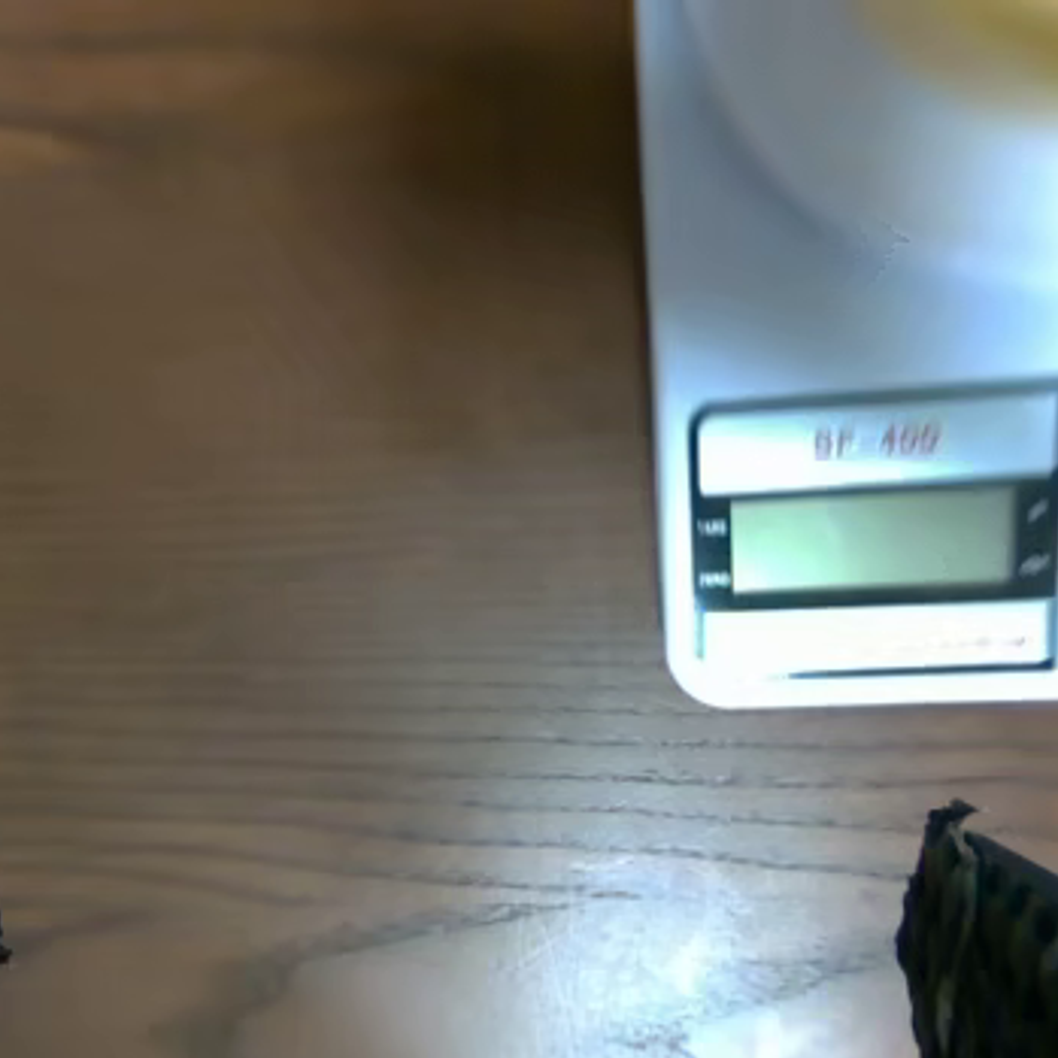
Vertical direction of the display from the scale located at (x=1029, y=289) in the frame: down
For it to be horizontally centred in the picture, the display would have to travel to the left.
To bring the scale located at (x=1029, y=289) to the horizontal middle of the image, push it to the left.
